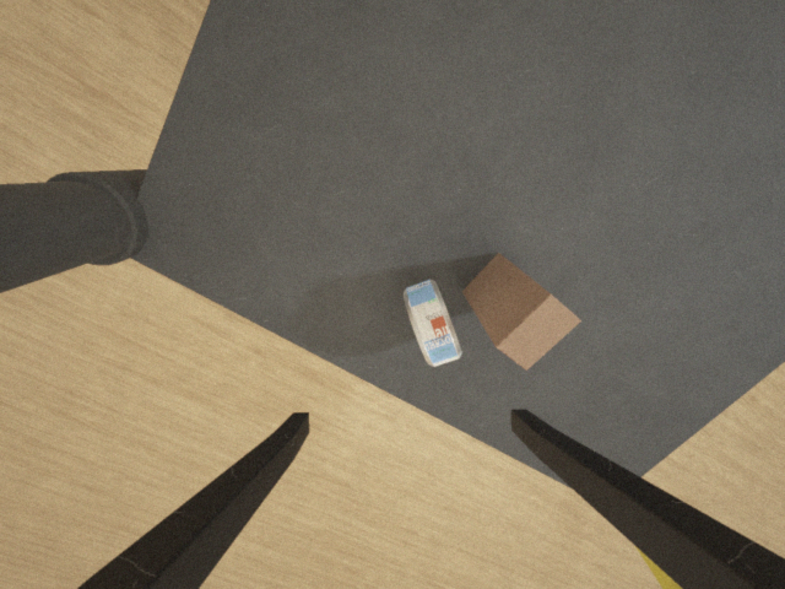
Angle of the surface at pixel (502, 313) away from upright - 0°
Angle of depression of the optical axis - 68°
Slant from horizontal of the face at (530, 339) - 0°
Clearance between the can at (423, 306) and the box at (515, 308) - 25 millimeters
